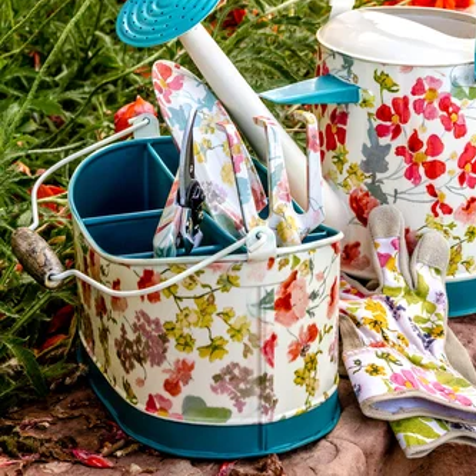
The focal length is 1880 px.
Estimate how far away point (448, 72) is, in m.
1.54
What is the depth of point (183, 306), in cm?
135.2
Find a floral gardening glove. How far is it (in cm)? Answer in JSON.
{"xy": [406, 335], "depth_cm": 150.8}
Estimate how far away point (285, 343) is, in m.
1.37
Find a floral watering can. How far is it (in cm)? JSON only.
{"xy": [430, 107], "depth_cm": 154.5}
